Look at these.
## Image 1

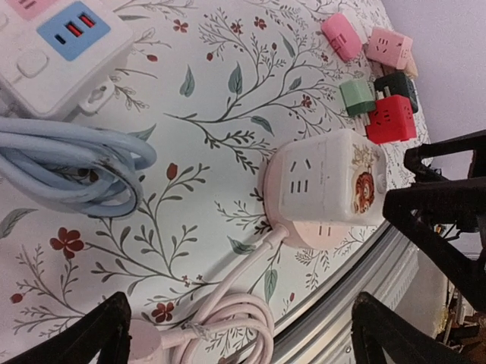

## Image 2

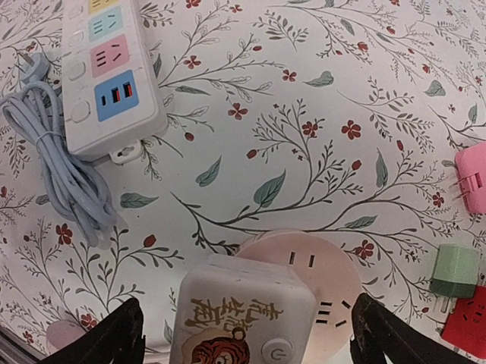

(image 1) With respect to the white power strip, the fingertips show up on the right side of the frame.
